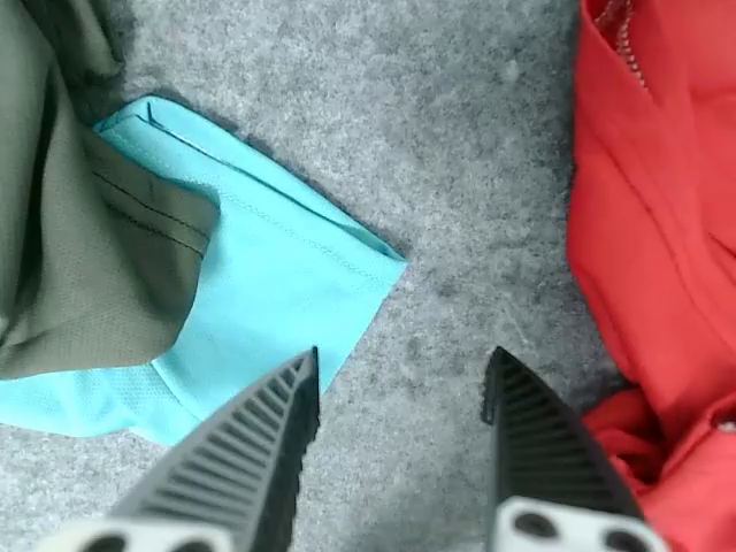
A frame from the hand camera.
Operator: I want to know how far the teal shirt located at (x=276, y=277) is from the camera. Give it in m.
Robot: 0.195 m
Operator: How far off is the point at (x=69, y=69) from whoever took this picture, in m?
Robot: 0.159 m
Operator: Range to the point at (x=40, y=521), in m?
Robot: 0.243 m
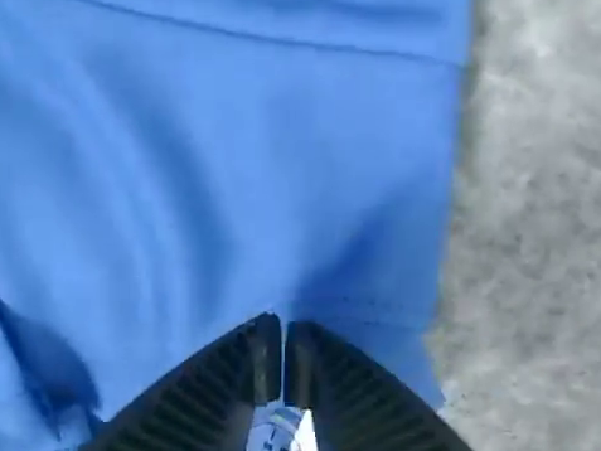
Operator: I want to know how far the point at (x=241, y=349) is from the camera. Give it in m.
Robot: 0.116 m
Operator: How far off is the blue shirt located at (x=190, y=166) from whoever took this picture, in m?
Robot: 0.125 m
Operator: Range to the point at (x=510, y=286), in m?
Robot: 0.139 m
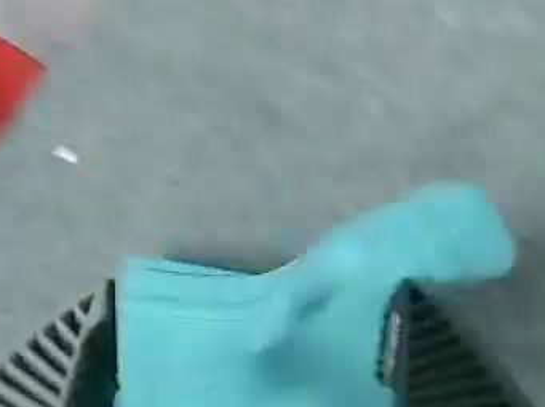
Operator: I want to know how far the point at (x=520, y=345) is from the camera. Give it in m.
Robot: 0.313 m
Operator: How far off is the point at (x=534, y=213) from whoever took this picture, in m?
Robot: 0.333 m
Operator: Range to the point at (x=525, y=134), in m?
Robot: 0.348 m
